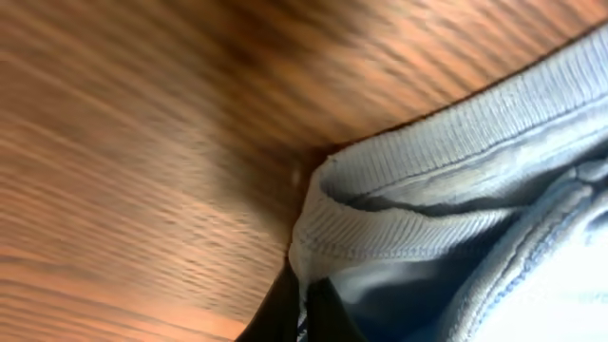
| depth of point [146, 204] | 3 inches. |
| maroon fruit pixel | Not visible. |
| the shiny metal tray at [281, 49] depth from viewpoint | Shiny metal tray not found. |
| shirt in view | Yes. |
